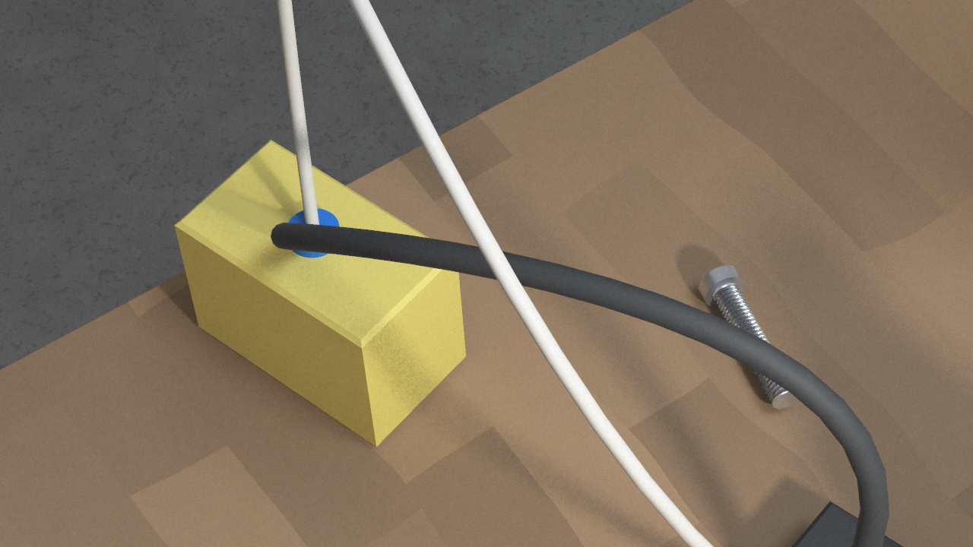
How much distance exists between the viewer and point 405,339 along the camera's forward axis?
2.955 feet

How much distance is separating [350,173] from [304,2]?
235 mm

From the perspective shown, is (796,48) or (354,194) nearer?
(354,194)

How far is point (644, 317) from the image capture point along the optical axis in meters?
0.739

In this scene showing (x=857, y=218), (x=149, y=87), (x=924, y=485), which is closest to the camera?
(x=924, y=485)

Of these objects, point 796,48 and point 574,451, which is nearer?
point 574,451

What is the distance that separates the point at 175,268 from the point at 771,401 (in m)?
1.262

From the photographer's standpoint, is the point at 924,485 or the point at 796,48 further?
the point at 796,48

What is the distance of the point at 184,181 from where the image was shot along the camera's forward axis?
218.3cm

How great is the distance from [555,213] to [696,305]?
0.078m

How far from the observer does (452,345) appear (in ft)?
3.078

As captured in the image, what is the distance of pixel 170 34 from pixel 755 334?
1.453 meters

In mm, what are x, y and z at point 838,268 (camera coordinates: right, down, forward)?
(150, -2, 976)

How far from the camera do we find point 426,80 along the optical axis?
225.0 cm

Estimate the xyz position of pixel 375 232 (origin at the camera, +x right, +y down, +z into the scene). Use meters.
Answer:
(-0.038, -0.014, 0.791)

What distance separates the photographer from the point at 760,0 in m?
1.075

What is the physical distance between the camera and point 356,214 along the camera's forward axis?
0.913 metres

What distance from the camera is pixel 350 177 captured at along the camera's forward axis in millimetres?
2178

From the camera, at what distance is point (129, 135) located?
87.50 inches

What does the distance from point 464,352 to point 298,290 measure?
0.092m

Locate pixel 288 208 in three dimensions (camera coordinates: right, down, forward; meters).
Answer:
(-0.079, -0.026, 0.916)

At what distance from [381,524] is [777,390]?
6.58 inches

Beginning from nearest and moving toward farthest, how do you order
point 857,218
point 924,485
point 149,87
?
point 924,485
point 857,218
point 149,87
